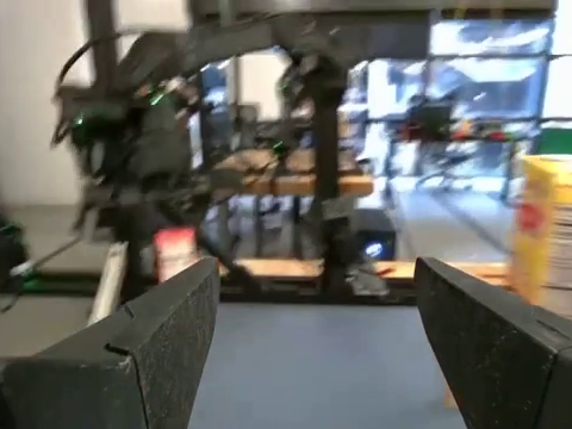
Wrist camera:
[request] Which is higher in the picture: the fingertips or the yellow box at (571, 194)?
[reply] the yellow box at (571, 194)
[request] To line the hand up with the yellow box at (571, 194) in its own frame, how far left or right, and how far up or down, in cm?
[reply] right 18.4, down 2.6
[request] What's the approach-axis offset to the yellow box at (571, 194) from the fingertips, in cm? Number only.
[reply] 15.7
